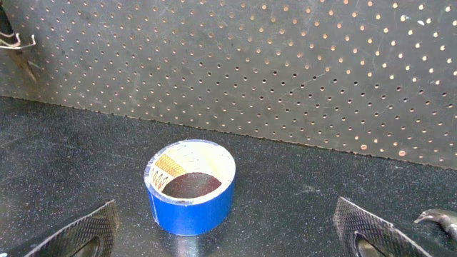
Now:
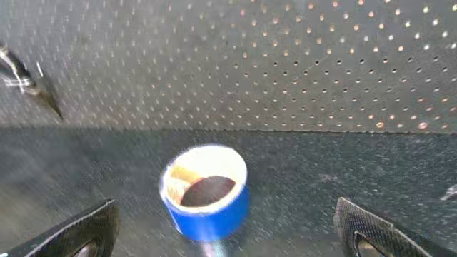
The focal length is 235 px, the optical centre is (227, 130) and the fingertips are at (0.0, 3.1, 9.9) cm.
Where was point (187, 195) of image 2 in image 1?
[168, 187]
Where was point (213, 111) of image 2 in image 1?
[207, 109]
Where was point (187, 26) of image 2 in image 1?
[196, 20]
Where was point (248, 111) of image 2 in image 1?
[241, 114]
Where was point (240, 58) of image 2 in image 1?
[243, 62]
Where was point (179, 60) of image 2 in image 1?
[182, 53]
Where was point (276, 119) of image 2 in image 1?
[267, 127]
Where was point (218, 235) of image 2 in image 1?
[196, 229]
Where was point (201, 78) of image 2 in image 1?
[201, 74]
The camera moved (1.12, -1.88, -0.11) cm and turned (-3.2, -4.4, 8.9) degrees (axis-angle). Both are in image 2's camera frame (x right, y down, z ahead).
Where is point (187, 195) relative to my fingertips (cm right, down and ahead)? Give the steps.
In image 1: (168, 187)
Lens distortion: small
With the camera's turn undone = (168, 187) rotated by (3.2, 4.4, -8.9) degrees = (196, 179)
Shift in y = 179 - 195 = -16 px
Pixels from centre = 179 - 130 = 49 px
Depth = (focal length * move down - pixels from centre * move ahead) / shift = (235 * (-1.88) - 49 * (-0.11)) / (-16) = (-441.8 - (-5.39)) / (-16) = -436.41 / (-16) = 27.3 cm
Right of the camera = (x - centre x) * depth / focal length = (187 - 227) * 27.3 / 235 = -4.6 cm
Down from the camera = (y - centre y) * depth / focal length = (195 - 130) * 27.3 / 235 = 7.6 cm
Offset = (right, down, depth) - fingertips = (-4.6, 7.6, 27.3) - (0.0, 3.1, 9.9) = (-4.6, 4.5, 17.4) cm
Would the fingertips close on that exact spot? no
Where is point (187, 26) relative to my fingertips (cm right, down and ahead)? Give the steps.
In image 1: (196, 20)
Lens distortion: small
With the camera's turn undone = (196, 20) rotated by (3.2, 4.4, -8.9) degrees = (196, 10)
Shift in y = 10 - 26 = -16 px
Pixels from centre = 10 - 130 = -120 px
Depth = (focal length * move down - pixels from centre * move ahead) / shift = (235 * (-1.88) - (-120) * (-0.11)) / (-16) = (-441.8 - 13.2) / (-16) = -455 / (-16) = 28.4 cm
Right of the camera ~ -4.9 cm
Down from the camera ~ -12.8 cm
Offset = (right, down, depth) - fingertips = (-4.9, -12.8, 28.4) - (0.0, 3.1, 9.9) = (-4.9, -15.9, 18.5) cm
Would the fingertips close on that exact spot? no
